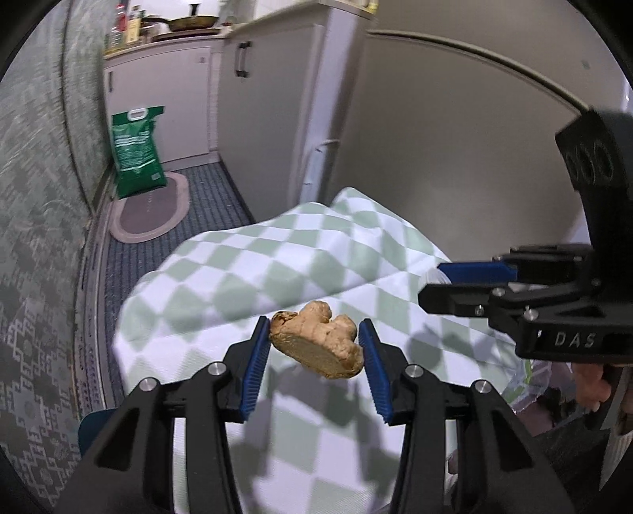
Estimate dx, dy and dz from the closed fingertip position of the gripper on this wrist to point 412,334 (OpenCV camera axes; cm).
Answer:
(7.5, 2.0, 3.8)

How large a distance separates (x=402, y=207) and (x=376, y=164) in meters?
0.087

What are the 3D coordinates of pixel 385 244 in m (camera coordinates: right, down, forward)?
(0.065, -0.015, 0.215)

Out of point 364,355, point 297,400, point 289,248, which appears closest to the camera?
point 364,355

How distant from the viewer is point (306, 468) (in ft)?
0.313

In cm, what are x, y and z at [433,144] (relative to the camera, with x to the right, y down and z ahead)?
(16.0, -15.7, 26.9)

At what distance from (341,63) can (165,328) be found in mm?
488

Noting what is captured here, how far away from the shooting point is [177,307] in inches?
5.56

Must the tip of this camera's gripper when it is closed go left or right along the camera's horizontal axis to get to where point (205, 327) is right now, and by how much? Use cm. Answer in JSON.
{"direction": "left", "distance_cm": 7.0}

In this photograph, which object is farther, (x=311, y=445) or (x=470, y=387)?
(x=311, y=445)

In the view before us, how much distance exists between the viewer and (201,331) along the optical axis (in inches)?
5.50

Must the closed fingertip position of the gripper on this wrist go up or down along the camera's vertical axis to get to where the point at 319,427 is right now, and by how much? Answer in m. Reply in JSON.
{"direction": "down", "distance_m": 0.060}

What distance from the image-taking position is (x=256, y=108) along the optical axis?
0.576m

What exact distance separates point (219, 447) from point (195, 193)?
1125 millimetres

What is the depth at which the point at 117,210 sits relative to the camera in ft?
2.631

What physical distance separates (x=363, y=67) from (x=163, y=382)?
48.2 centimetres

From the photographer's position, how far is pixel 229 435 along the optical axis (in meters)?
0.100

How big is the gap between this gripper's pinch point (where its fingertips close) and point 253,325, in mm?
46

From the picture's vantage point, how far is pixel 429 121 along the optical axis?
0.260 meters

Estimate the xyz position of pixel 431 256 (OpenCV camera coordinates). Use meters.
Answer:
(0.113, -0.005, 0.215)

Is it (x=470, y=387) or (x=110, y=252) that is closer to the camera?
(x=470, y=387)

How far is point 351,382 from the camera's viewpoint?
0.139 metres

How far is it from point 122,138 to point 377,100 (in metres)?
1.112

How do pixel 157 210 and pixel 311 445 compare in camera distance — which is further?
pixel 157 210

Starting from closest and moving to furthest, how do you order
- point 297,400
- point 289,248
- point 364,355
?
point 364,355 < point 297,400 < point 289,248

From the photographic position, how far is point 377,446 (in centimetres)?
10.7

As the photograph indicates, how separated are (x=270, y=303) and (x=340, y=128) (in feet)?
1.360
